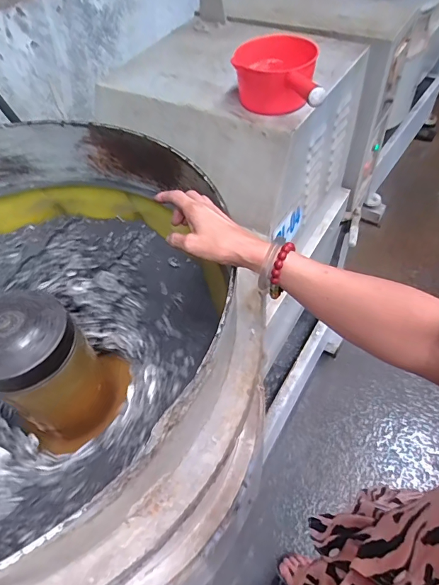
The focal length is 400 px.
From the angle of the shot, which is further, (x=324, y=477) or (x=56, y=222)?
(x=324, y=477)

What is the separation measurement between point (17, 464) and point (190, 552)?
0.335 metres

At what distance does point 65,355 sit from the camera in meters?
0.620

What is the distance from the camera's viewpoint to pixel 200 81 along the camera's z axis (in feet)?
2.771

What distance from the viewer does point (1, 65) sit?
1418 mm

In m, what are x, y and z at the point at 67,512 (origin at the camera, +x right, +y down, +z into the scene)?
(-0.199, 0.288, 0.519)

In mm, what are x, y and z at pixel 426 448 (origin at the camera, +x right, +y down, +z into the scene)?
(796, 600, 1523)

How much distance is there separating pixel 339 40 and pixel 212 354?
2.855 ft

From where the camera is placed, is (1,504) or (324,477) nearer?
(1,504)

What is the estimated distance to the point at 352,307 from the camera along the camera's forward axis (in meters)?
0.396

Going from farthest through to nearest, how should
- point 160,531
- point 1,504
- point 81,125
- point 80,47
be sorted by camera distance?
point 80,47 > point 81,125 > point 1,504 > point 160,531

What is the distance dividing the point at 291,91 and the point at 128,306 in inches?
19.70

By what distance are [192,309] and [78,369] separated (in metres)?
0.231

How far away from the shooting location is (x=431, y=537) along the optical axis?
0.277 m

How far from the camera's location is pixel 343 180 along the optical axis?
1.170 metres

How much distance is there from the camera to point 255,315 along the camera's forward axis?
58.1cm

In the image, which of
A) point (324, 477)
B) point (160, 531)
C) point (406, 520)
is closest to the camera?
point (406, 520)

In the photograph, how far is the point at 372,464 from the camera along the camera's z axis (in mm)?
1515

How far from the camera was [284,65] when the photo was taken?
0.761 m

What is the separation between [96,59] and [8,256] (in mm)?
1320

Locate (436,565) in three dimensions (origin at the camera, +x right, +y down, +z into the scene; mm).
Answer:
(142, 178, 258)

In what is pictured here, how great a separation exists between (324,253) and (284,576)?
0.999 m

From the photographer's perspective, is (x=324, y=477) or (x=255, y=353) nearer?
(x=255, y=353)
